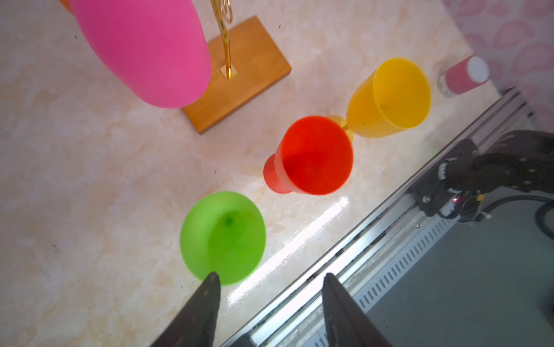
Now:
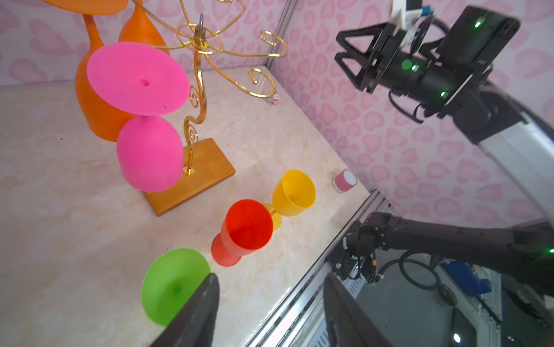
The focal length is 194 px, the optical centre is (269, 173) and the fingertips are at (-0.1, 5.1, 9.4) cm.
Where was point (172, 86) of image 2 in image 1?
out of view
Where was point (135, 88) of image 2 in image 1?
out of view
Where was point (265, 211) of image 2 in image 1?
[341, 133]
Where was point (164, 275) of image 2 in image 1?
[208, 212]
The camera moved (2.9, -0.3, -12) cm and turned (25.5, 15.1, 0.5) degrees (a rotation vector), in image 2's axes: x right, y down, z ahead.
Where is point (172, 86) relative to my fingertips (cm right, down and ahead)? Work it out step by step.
In image 1: out of view, so can't triangulate
Depth by eye ≈ 18.3 cm
Right of the camera ≈ -9.2 cm
Down from the camera ≈ -7.7 cm
From the fingertips = (right, down, depth) - fingertips = (-9.2, -7.7, 18.3) - (-0.1, 5.1, 9.4) = (-9.1, -12.8, 8.9) cm
Between the fingers? no
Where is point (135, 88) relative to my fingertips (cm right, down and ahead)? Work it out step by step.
In image 1: out of view, so can't triangulate
Depth by eye ≈ 16.7 cm
Right of the camera ≈ -11.6 cm
Down from the camera ≈ -6.9 cm
From the fingertips = (right, down, depth) - fingertips = (-11.6, -6.9, 16.7) - (-0.1, 5.1, 9.4) = (-11.5, -12.0, 7.3) cm
Between the fingers? no
